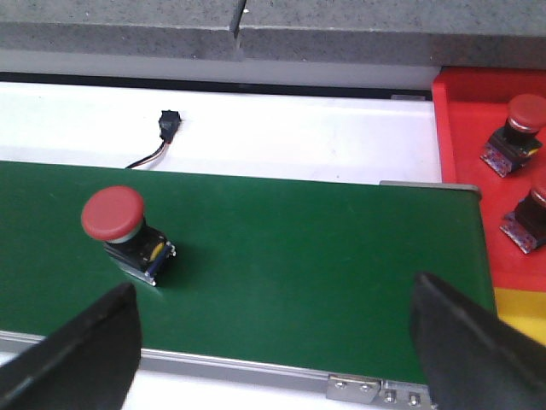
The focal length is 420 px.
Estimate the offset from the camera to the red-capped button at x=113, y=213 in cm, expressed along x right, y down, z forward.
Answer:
[-9.3, 1.1, 24.9]
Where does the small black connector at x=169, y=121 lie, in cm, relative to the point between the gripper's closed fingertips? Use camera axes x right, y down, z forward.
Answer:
[-11.8, -11.6, 36.5]
